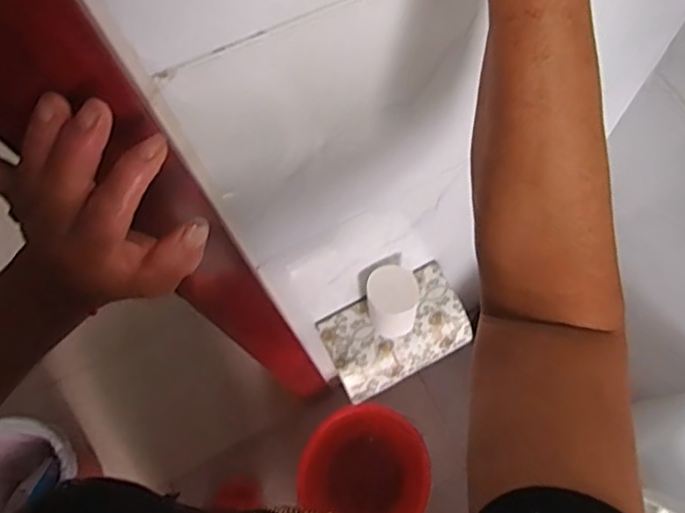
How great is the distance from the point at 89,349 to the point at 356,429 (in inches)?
29.36

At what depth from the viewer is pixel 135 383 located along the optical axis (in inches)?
61.58

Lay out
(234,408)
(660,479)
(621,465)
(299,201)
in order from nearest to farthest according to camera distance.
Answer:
(621,465) → (299,201) → (660,479) → (234,408)

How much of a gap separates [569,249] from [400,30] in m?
0.178

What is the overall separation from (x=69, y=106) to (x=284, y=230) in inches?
11.69

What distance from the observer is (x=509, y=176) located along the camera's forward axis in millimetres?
293

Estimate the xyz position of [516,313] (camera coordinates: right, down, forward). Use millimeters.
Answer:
(100, 32, 334)

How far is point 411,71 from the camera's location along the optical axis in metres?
0.414

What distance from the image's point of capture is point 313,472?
1251 millimetres

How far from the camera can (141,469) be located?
152.5 cm

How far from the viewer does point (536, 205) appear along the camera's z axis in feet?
0.959

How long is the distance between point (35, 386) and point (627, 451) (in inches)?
61.53

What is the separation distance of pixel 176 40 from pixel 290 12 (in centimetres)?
6.3

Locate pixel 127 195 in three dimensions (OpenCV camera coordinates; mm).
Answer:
(-103, -31, 293)

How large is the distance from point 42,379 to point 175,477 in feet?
1.342

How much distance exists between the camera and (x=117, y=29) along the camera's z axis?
272 millimetres

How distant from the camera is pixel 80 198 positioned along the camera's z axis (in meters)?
0.290

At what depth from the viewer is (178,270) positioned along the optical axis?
1.102 ft

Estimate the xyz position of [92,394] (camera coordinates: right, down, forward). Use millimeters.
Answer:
(-609, 332, 1566)

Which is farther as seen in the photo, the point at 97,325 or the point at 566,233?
the point at 97,325

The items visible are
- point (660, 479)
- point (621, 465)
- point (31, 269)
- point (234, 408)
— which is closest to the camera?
point (621, 465)

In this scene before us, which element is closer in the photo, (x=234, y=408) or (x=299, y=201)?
(x=299, y=201)
